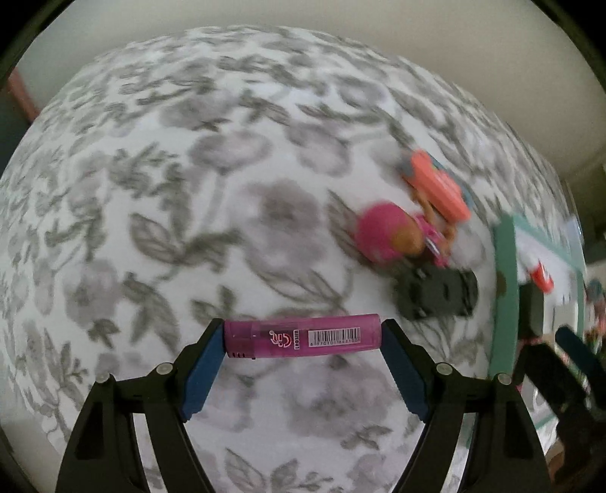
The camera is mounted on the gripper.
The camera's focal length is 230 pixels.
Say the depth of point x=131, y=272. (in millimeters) 135 millimeters.
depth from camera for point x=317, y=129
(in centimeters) 18.0 centimeters.
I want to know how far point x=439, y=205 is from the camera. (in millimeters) 163 millimeters.
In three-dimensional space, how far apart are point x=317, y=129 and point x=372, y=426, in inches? 9.4 inches.
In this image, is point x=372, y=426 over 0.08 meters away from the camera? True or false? True.
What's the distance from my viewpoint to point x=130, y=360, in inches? 4.7 inches.
